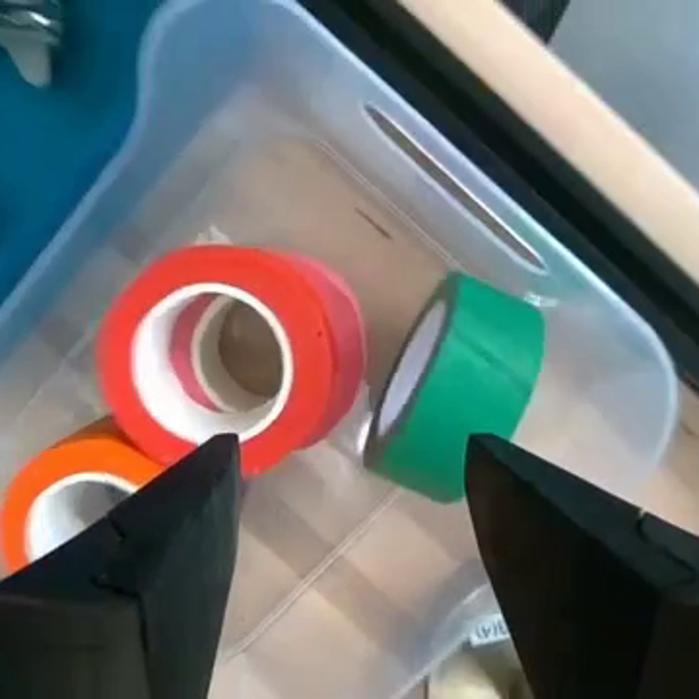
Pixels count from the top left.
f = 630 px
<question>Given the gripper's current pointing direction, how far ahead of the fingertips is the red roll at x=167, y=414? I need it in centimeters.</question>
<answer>5.7 centimeters</answer>
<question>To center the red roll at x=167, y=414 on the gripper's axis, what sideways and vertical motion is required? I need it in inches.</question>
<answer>left 1.9 inches, down 0.8 inches</answer>
